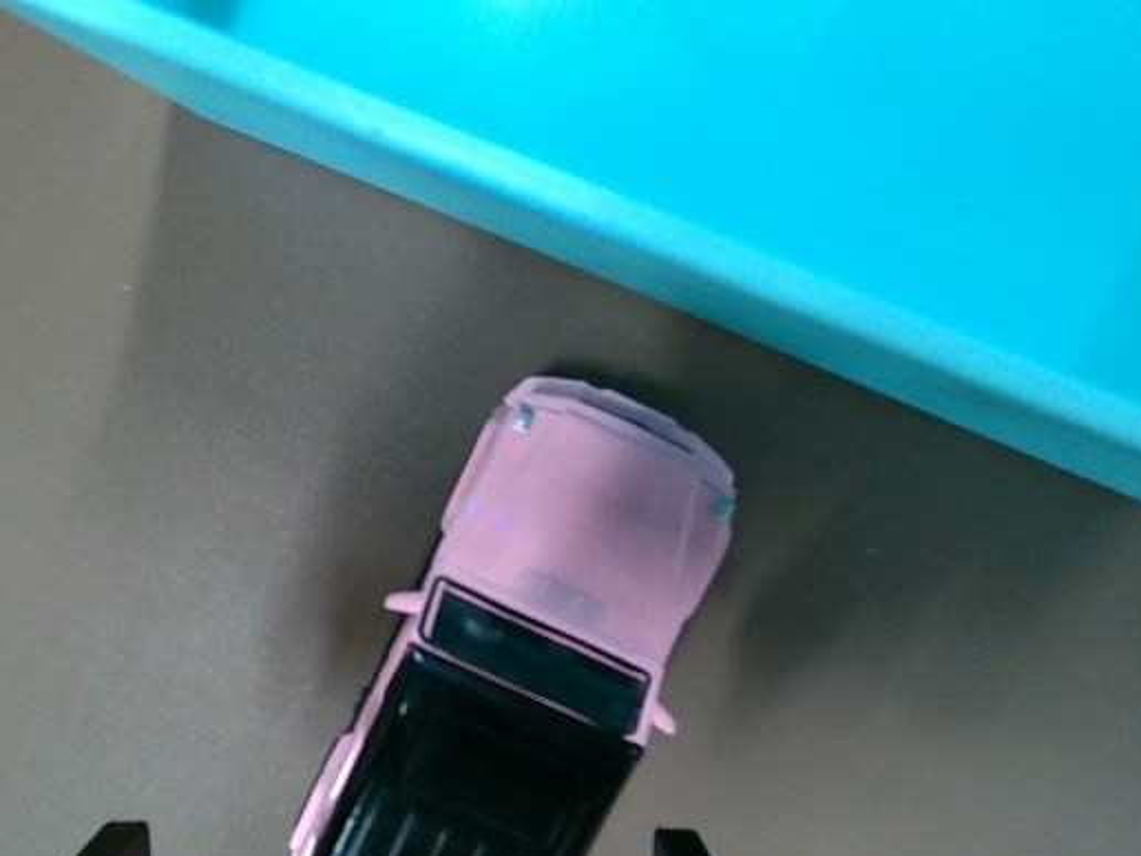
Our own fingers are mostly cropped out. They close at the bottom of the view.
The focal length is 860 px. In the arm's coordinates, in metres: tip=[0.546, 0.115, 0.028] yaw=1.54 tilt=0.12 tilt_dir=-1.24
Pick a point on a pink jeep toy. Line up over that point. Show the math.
Pink jeep toy: at (511, 708)
Where the gripper would land: (408, 845)
Error right in the image ≈ 0.021 m
Error up in the image ≈ 0.034 m
Image right, in the arm's axes = (cos(yaw), sin(yaw)) = (cos(1.54), sin(1.54)) = (0.031, 1.000)
Image up, in the arm's axes = (-sin(yaw), cos(yaw)) = (-1.000, 0.031)
Move = error right * image right + error up * image up = 0.021 * (0.031, 1.000) + 0.034 * (-1.000, 0.031) = (-0.033, 0.022) m
Goal = tip + move = (0.546, 0.115) + (-0.033, 0.022) = (0.513, 0.137) m
Length of the move = sqrt((-0.033)^2 + 0.022^2) = 0.040 m
Lined up to begin with (within 0.02 m)? 0.040 >= 0.02, so no
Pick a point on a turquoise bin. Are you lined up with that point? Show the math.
Turquoise bin: at (905, 193)
Where the gripper would land: (408, 845)
Error right in the image ≈ 0.096 m
Error up in the image ≈ 0.123 m
Image right, in the arm's axes = (cos(yaw), sin(yaw)) = (cos(1.54), sin(1.54)) = (0.031, 1.000)
Image up, in the arm's axes = (-sin(yaw), cos(yaw)) = (-1.000, 0.031)
Move = error right * image right + error up * image up = 0.096 * (0.031, 1.000) + 0.123 * (-1.000, 0.031) = (-0.120, 0.100) m
Goal = tip + move = (0.546, 0.115) + (-0.120, 0.100) = (0.426, 0.215) m
Length of the move = sqrt((-0.120)^2 + 0.100^2) = 0.156 m
Lined up (within 0.02 m)? 0.156 >= 0.02, so no
